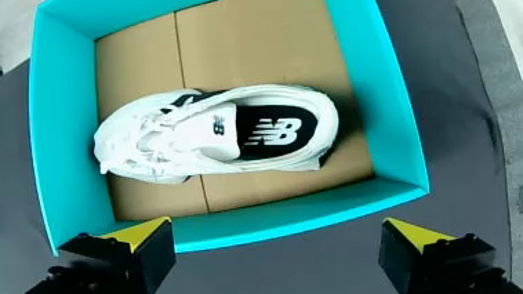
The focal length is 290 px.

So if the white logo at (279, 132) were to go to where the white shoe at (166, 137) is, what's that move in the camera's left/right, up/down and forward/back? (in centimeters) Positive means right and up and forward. [-11.2, -0.3, -3.5]
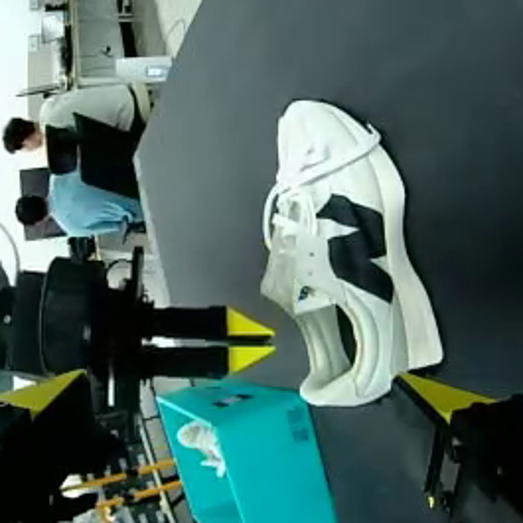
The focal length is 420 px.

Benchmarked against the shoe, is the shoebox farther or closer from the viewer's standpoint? farther
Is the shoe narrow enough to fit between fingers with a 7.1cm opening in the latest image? No.
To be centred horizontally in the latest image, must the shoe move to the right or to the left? left
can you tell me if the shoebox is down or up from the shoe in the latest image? down
